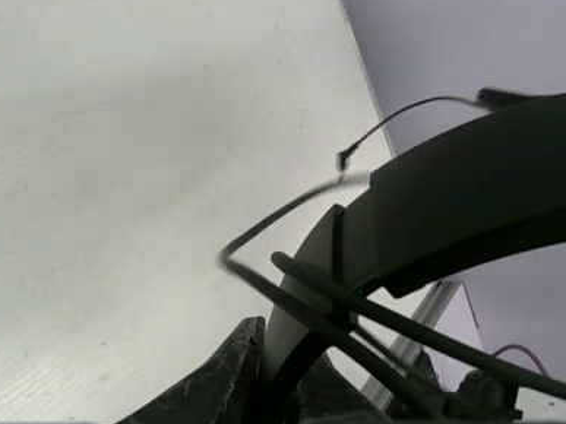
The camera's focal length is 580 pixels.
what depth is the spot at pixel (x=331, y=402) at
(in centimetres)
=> 8.7 centimetres
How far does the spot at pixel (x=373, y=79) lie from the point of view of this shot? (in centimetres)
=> 86.5 centimetres
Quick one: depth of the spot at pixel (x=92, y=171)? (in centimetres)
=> 42.9 centimetres
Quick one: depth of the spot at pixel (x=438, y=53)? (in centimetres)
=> 80.7 centimetres
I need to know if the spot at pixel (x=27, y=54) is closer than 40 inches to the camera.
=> yep
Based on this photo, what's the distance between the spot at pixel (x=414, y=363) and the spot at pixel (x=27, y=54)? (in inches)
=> 22.6 inches
